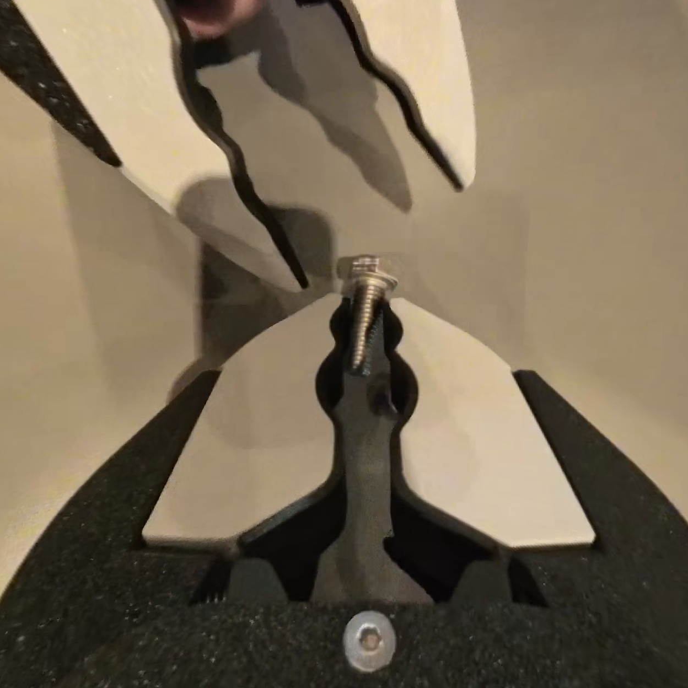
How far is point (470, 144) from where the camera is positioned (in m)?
0.118

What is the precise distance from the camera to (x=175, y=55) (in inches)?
4.03

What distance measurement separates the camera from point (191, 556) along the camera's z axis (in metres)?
0.063

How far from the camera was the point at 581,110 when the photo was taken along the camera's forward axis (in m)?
0.228

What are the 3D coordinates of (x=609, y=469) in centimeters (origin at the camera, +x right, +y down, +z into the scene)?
(4.4, 2.0, 7.0)

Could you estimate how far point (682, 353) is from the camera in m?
0.218

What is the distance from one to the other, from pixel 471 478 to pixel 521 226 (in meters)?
0.167

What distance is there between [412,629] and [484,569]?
1.4 cm

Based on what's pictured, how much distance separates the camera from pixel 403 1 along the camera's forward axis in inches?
3.86

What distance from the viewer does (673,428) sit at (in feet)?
0.681

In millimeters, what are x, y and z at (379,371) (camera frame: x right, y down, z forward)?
(15, 10, 172)

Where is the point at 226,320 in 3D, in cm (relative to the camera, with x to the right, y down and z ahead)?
(-4.0, -0.9, 16.0)

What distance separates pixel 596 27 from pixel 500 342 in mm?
204

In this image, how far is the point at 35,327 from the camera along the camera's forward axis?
14.4cm

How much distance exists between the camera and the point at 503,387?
3.48 inches
